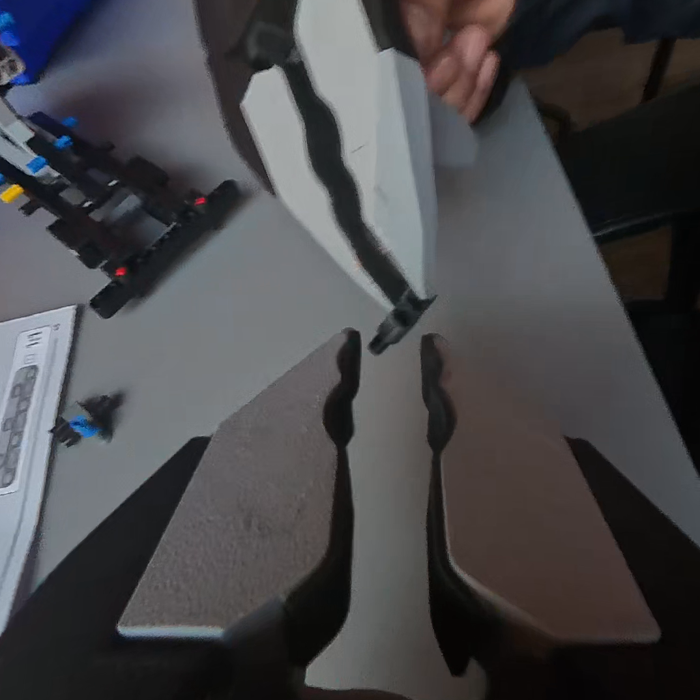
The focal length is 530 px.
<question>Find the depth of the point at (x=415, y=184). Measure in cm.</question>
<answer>About 15 centimetres from the camera.</answer>
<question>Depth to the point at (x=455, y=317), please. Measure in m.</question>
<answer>0.21 metres, roughly.</answer>
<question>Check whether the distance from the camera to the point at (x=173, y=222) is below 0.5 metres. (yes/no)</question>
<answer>Yes.</answer>
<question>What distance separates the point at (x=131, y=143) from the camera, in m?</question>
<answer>About 0.32 metres from the camera.</answer>
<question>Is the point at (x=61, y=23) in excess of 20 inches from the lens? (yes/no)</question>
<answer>No.</answer>
